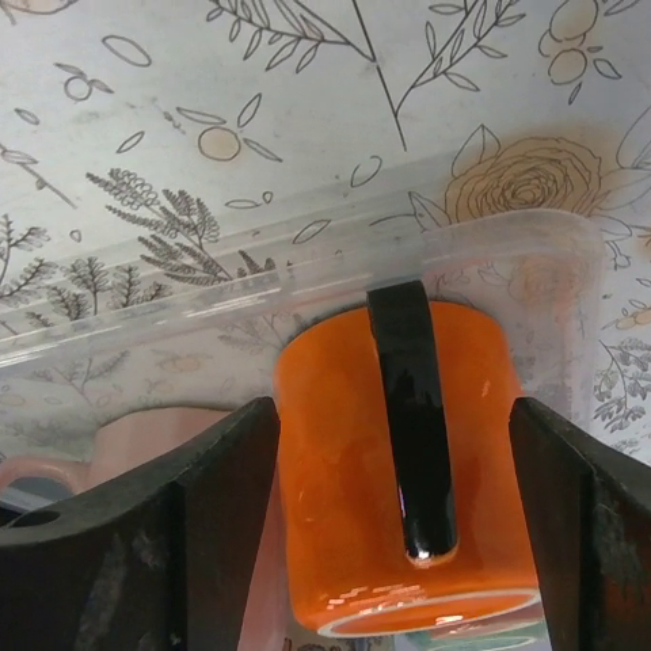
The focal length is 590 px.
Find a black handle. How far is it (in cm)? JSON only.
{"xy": [414, 406], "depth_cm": 14.2}
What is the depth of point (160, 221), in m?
0.146
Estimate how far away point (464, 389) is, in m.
0.174
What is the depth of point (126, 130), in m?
0.123
